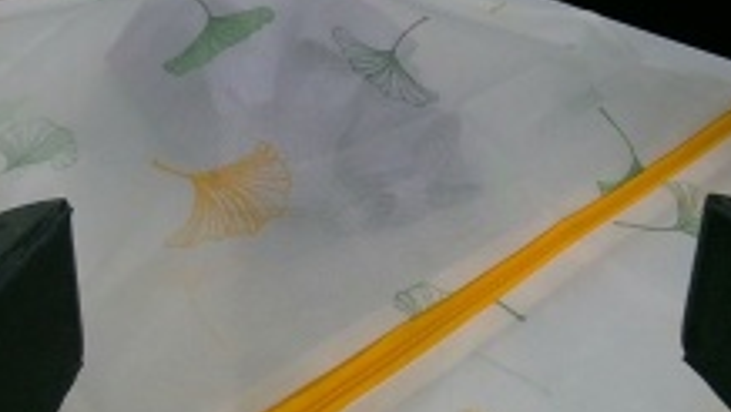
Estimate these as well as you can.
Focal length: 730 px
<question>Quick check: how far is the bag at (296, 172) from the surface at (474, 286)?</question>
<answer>Approx. 4.1 inches</answer>
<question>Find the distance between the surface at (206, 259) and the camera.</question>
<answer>Approx. 11.4 inches</answer>
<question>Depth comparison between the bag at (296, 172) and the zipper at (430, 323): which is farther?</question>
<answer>The bag</answer>
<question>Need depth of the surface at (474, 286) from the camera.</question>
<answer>Approx. 11.4 inches</answer>
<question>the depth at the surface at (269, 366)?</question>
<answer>Approx. 9.8 inches</answer>
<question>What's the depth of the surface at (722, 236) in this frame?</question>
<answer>Approx. 3.5 inches</answer>
